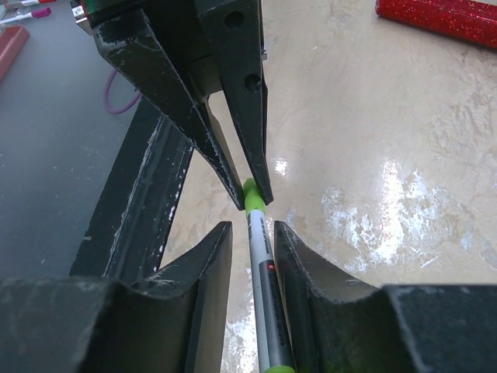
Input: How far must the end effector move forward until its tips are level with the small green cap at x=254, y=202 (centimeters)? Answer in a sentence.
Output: The forward offset of the small green cap at x=254, y=202 from the gripper's fingertips along the approach axis is 2.4 centimeters.
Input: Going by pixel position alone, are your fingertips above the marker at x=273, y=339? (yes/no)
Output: Yes.
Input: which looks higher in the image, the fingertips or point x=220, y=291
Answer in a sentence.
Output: The fingertips are higher in the image.
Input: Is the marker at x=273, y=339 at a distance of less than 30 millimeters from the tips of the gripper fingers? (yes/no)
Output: No.
